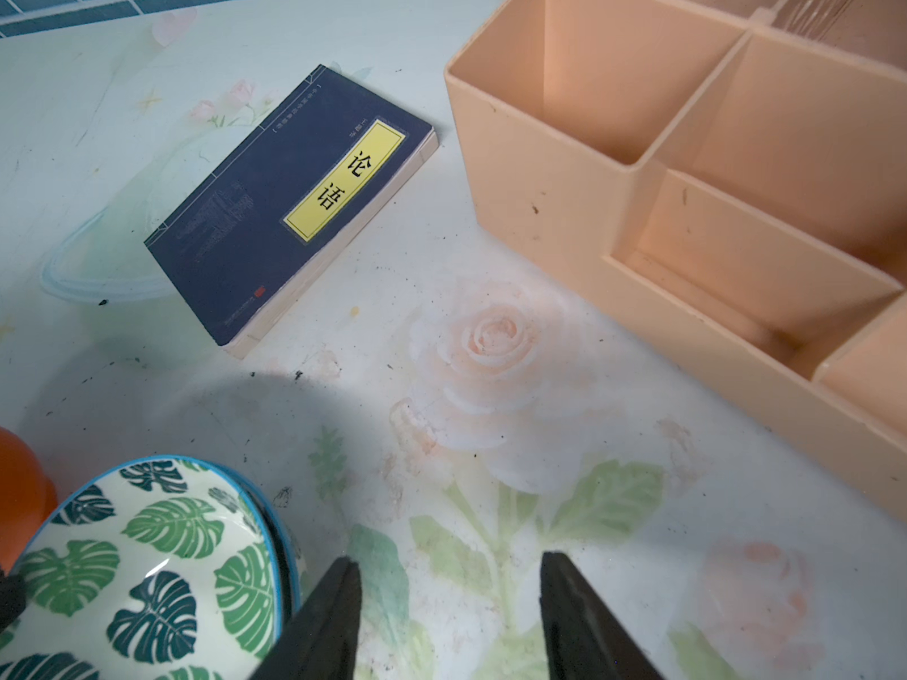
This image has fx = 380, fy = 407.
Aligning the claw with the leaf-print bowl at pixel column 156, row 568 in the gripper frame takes 5.4 inches to the left and 3.2 inches down.
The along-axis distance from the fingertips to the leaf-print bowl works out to 2.2 inches.
